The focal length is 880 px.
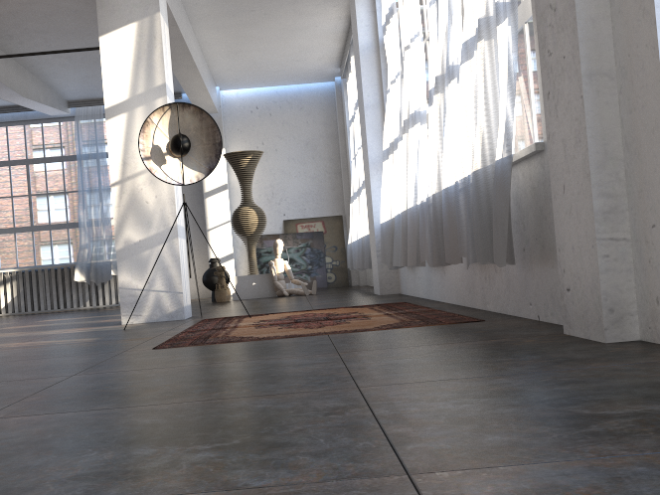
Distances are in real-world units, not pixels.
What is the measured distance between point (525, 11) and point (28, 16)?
28.0 feet

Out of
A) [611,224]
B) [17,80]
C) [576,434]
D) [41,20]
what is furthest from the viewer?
[17,80]

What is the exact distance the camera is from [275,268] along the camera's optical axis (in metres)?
13.5

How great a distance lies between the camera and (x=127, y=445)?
191 centimetres

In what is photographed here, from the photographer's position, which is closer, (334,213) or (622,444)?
(622,444)

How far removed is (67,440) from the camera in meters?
2.03

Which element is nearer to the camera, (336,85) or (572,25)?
(572,25)

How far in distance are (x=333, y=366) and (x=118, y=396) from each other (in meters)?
0.78

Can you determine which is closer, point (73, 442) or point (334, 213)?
point (73, 442)

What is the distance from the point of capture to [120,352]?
467cm

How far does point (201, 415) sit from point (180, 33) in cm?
946

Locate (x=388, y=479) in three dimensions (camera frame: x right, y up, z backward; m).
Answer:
(0.09, -0.38, -1.43)

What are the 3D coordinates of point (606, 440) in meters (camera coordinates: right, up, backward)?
(0.50, -0.35, -1.59)

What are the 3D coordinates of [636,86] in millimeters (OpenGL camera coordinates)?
(1050, 550, -3062)

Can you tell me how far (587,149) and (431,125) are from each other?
3322 millimetres

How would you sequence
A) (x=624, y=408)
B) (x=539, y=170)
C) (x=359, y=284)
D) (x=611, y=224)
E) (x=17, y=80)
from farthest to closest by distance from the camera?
(x=359, y=284)
(x=17, y=80)
(x=539, y=170)
(x=611, y=224)
(x=624, y=408)

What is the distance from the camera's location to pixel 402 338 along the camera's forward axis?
13.5ft

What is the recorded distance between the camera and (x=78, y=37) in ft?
41.1

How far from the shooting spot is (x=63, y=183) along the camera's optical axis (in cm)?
1690

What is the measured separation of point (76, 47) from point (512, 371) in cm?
1174

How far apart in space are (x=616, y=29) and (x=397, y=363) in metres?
1.43

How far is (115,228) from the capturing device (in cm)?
812

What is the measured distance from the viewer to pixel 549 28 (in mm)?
3557
